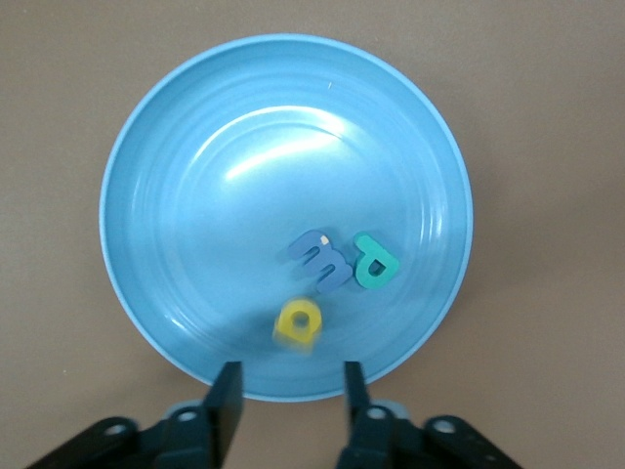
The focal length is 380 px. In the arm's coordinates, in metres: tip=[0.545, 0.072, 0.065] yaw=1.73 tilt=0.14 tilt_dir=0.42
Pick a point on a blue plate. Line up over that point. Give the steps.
Blue plate: at (196, 147)
Where the gripper would land: (294, 322)
Gap right in the image ≈ -0.051 m
Gap up in the image ≈ 0.101 m
Image right, in the arm's axes = (cos(yaw), sin(yaw)) = (cos(1.73), sin(1.73)) = (-0.159, 0.987)
Image up, in the arm's axes = (-sin(yaw), cos(yaw)) = (-0.987, -0.159)
Move = gap right · image right + gap up · image up = -0.051 · (-0.159, 0.987) + 0.101 · (-0.987, -0.159) = (-0.092, -0.066) m
New position = tip + move = (0.545, 0.072) + (-0.092, -0.066) = (0.453, 0.006) m
Length of the move = √((-0.092)² + (-0.066)²) = 0.113 m
Lined up before moving (within 0.02 m)? 0.113 ≥ 0.02, so no
